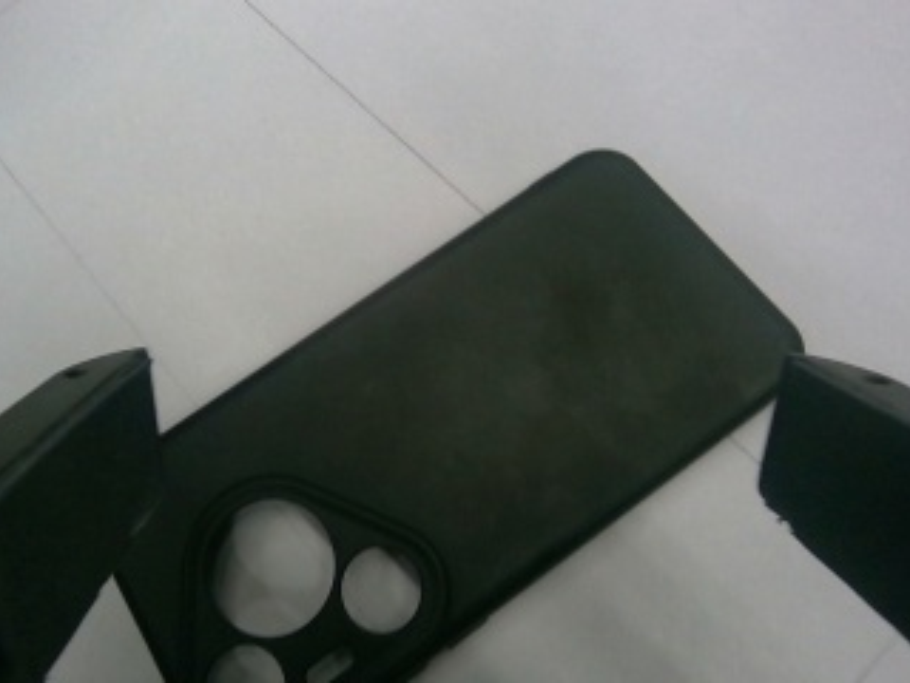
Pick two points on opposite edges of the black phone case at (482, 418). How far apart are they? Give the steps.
True size: about 16.2 cm
Endpoints: (151, 650), (720, 252)
Size in the image = sqrt((720 - 151)^2 + (650 - 252)^2) = 694 px
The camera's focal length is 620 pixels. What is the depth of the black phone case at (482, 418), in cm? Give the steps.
Depth = focal length * true size / size in the image = 620 * 16.2 / 694 = 14.5 cm
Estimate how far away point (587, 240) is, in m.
0.156
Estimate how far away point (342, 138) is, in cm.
18.2
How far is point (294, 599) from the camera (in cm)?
14.7
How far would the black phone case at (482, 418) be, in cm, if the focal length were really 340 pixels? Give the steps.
Depth = focal length * true size / size in the image = 340 * 16.2 / 694 = 7.9 cm
